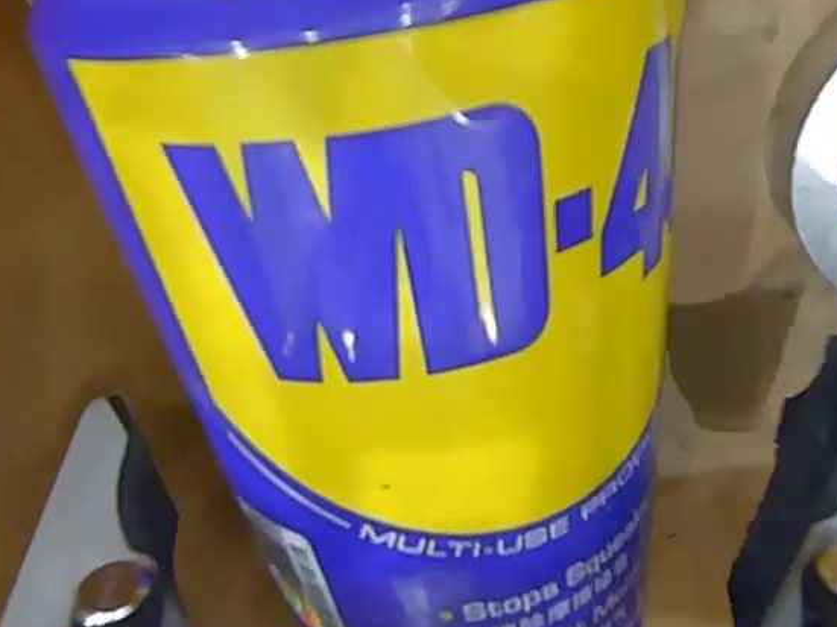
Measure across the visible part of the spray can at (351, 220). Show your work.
Physical span ≈ 5.3 cm
Opposite edges: (110, 220), (669, 220)
Span in pixels = 669 − 110 = 559 px
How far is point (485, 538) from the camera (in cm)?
8.1
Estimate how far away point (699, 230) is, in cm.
11.7
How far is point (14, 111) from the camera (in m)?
0.118
